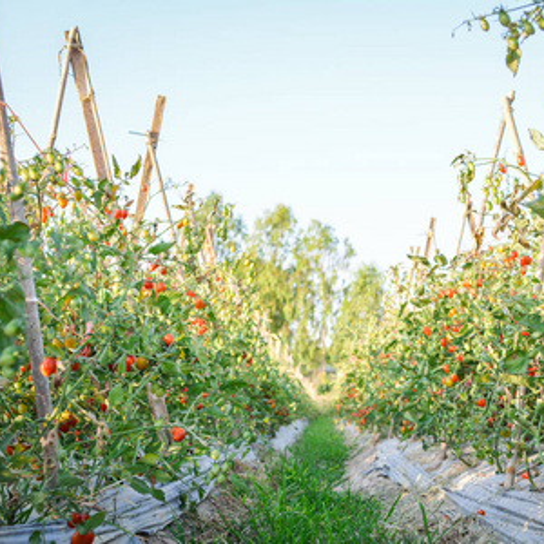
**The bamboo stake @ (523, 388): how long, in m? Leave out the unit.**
1.5

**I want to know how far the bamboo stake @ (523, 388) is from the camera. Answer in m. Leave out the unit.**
2.8

